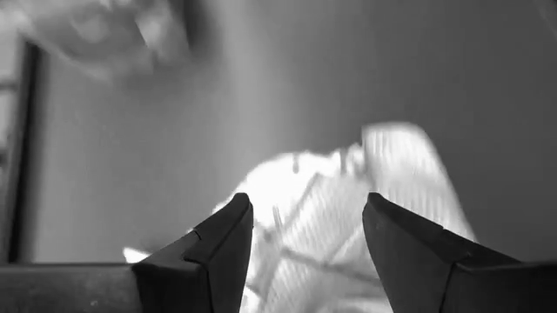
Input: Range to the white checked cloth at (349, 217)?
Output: Around 26.0 cm.
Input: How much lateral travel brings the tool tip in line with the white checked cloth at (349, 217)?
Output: Something like 5.2 cm right.
